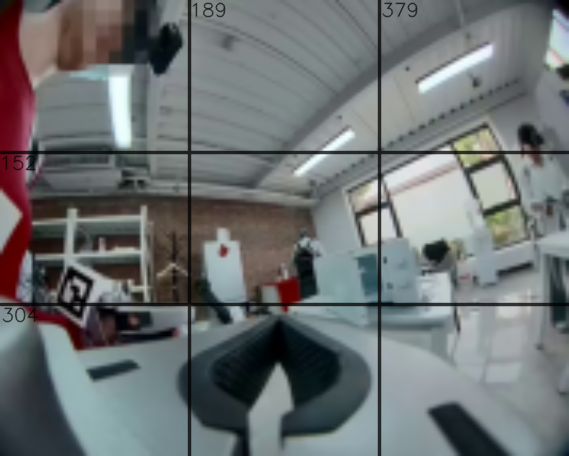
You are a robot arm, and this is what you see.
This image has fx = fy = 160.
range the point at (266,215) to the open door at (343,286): 3.06 m.
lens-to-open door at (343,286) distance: 0.52 m.
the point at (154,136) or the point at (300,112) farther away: The point at (300,112).
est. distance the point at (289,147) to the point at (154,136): 1.85 m.
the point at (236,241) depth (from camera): 2.26 m.
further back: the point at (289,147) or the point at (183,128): The point at (289,147).
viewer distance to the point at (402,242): 0.48 m.
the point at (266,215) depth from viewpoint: 3.49 m.
